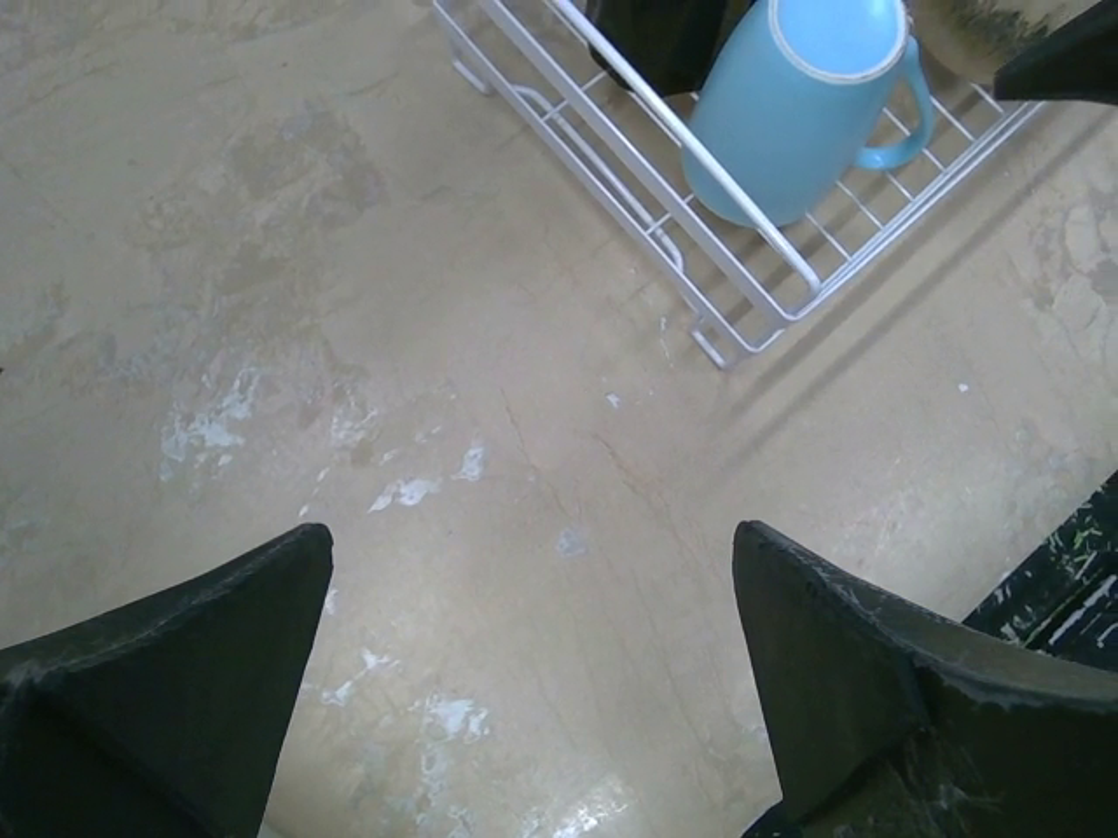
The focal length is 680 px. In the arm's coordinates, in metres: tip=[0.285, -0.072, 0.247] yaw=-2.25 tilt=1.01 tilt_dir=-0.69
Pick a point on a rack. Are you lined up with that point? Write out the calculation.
Rack: at (752, 283)
Going straight down, the gripper lands at: (539, 544)
Offset right in the picture ≈ 0.091 m
Offset up in the picture ≈ 0.111 m
Picture right, in the arm's axes = (cos(yaw), sin(yaw)) = (cos(-2.25), sin(-2.25)) = (-0.628, -0.778)
Picture up, in the arm's axes = (-sin(yaw), cos(yaw)) = (0.778, -0.628)
Move = offset right × picture right + offset up × picture up = 0.091 × (-0.628, -0.778) + 0.111 × (0.778, -0.628) = (0.029, -0.141) m
Target = tip + move = (0.285, -0.072) + (0.029, -0.141) = (0.314, -0.213) m
Distance to move = √(0.029² + (-0.141)²) = 0.144 m
Lined up (within 0.02 m)? 0.144 ≥ 0.02, so no
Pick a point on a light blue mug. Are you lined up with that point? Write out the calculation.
Light blue mug: at (806, 74)
Going straight down, the gripper lands at: (539, 544)
Offset right in the picture ≈ 0.104 m
Offset up in the picture ≈ 0.182 m
Picture right, in the arm's axes = (cos(yaw), sin(yaw)) = (cos(-2.25), sin(-2.25)) = (-0.628, -0.778)
Picture up, in the arm's axes = (-sin(yaw), cos(yaw)) = (0.778, -0.628)
Move = offset right × picture right + offset up × picture up = 0.104 × (-0.628, -0.778) + 0.182 × (0.778, -0.628) = (0.076, -0.195) m
Target = tip + move = (0.285, -0.072) + (0.076, -0.195) = (0.361, -0.267) m
Distance to move = √(0.076² + (-0.195)²) = 0.209 m
Lined up (within 0.02 m)? 0.209 ≥ 0.02, so no
